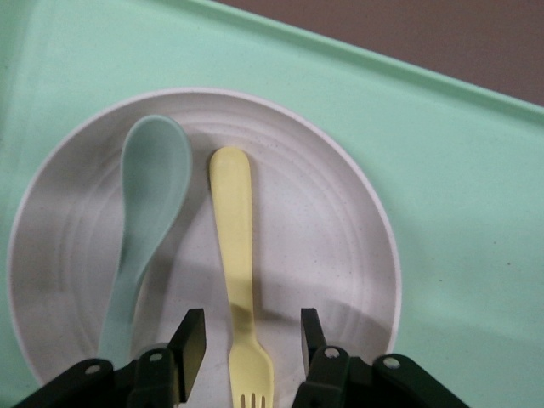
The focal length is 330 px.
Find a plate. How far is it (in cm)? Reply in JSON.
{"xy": [325, 255], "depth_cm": 18.0}
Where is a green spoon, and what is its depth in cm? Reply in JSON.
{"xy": [155, 156], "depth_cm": 15.9}
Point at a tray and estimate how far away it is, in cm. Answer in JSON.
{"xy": [448, 150], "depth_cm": 17.4}
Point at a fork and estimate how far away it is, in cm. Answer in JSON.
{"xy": [250, 363], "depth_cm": 17.7}
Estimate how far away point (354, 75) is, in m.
0.175
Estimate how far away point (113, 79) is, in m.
0.184
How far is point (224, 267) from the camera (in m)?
0.174
